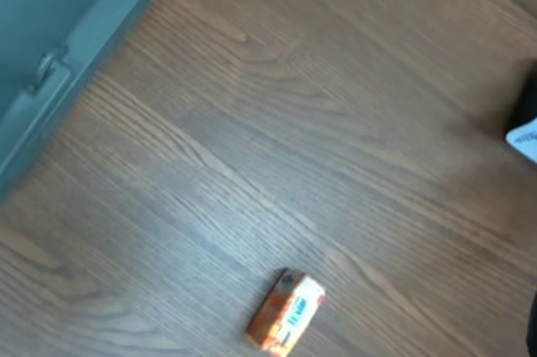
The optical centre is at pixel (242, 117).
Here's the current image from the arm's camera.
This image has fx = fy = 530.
Please state where the orange packet is relative to the camera as three numbers (x, y, z) in cm, using axes x right, y down, z forward. (3.4, 17.7, 46.2)
